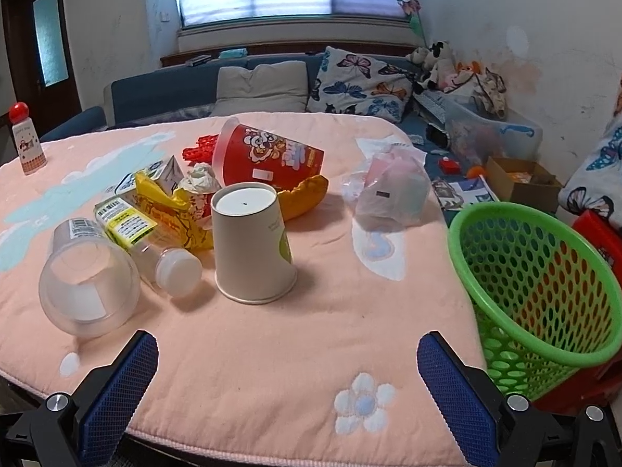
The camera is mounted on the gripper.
As the crow flies, the upside-down paper cup near (253, 246) to the red noodle tub near (269, 157) is 5.2 inches.
A grasp on the upside-down paper cup requires a jaw opening of about 2.3 inches.
At full length, the upside-down paper cup measures close to 4.1 inches.
The camera is separated from the upside-down paper cup by 9.5 inches.
For the crumpled plastic bag versus the plastic bottle, the deeper object is the crumpled plastic bag.
